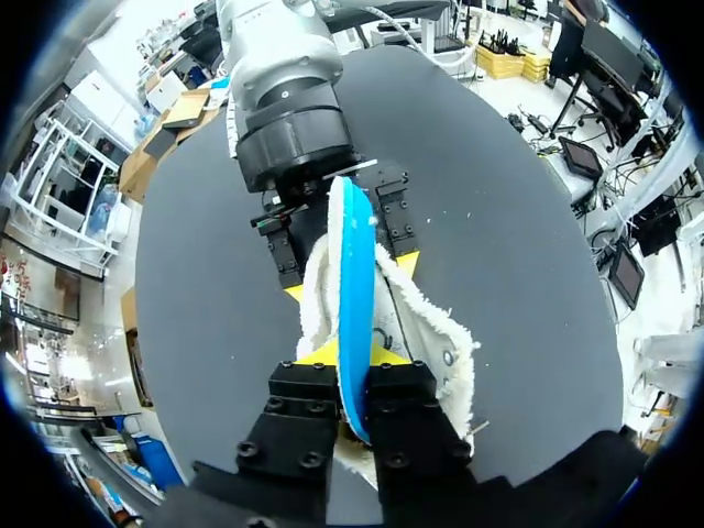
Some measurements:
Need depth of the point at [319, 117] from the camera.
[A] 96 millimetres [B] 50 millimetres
A
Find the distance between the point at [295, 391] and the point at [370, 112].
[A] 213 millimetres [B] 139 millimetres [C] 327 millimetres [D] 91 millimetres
C
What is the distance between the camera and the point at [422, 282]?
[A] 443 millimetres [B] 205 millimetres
B
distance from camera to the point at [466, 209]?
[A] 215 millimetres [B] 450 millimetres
A
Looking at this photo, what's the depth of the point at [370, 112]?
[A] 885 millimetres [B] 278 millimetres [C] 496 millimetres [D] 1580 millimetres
B
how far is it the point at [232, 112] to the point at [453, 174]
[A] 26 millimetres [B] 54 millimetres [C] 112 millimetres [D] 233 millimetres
D
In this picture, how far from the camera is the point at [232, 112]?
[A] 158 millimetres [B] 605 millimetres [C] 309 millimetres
A
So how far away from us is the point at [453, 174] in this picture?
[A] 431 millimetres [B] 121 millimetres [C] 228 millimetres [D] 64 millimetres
C
